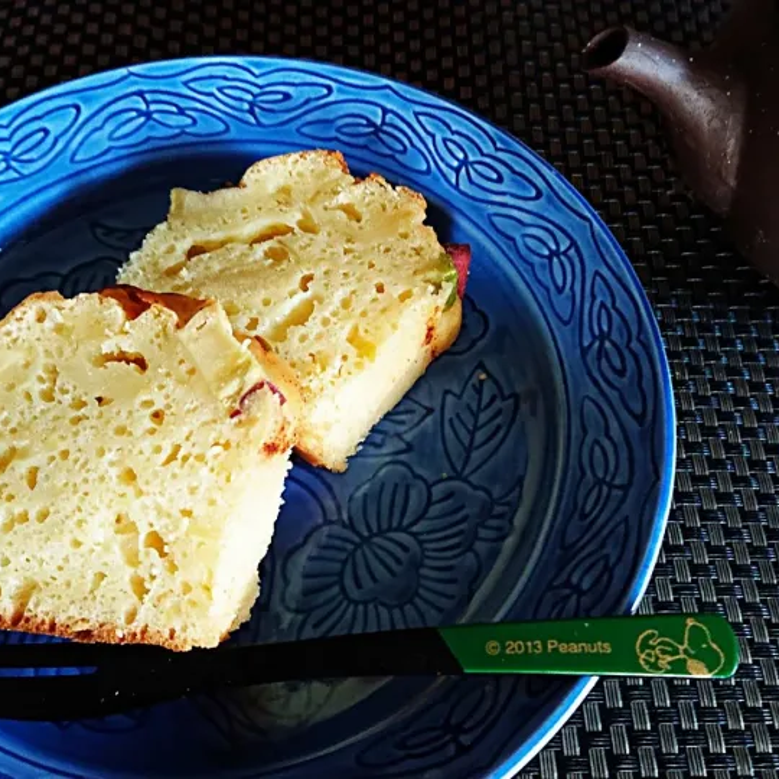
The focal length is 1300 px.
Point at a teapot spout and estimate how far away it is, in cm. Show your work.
Pixel: (681, 104)
Endpoints: (616, 28), (736, 182)
Size in pixels = sqrt((736 - 616)**2 + (182 - 28)**2) = 195 px
True size ~ 3.5 cm
Depth = focal length * true size / size in pixels = 1300 * 3.5 / 195 = 23.3 cm
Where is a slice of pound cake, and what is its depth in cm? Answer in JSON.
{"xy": [100, 469], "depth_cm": 22.3}
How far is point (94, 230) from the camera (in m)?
0.27
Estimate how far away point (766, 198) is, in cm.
23.6
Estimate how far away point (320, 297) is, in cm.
24.2
